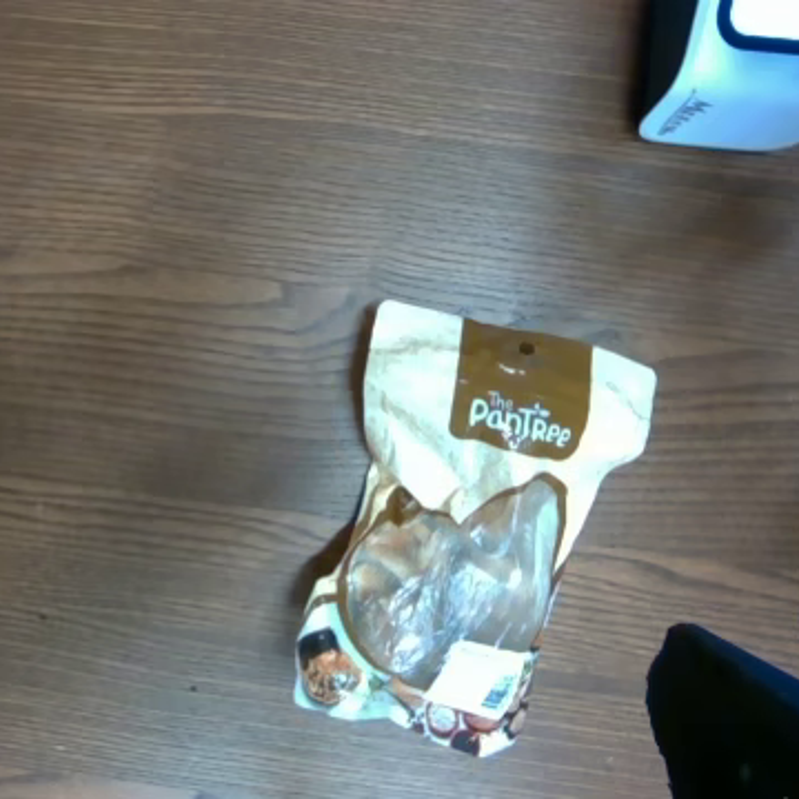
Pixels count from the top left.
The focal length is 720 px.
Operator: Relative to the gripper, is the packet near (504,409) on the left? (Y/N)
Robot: N
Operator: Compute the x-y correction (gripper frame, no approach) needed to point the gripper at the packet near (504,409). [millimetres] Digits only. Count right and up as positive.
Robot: 100, -87
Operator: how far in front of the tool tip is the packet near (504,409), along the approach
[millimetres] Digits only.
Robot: 244
